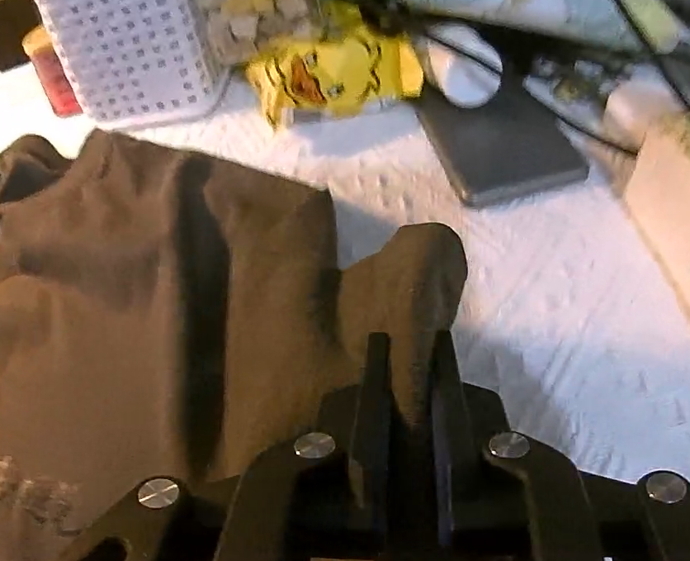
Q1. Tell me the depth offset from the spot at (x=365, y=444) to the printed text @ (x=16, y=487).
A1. 0.076 m.

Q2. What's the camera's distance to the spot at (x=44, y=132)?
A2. 0.313 m.

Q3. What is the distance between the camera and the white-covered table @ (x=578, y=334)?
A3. 0.170 m.

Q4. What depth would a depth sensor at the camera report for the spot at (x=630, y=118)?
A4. 0.205 m.

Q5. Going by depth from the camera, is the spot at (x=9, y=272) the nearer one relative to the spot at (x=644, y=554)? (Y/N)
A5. N.

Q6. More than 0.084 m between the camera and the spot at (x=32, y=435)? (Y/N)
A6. Y.

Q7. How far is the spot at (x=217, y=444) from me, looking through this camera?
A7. 0.158 m.

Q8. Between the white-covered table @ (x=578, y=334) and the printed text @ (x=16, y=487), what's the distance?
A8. 0.221 m.

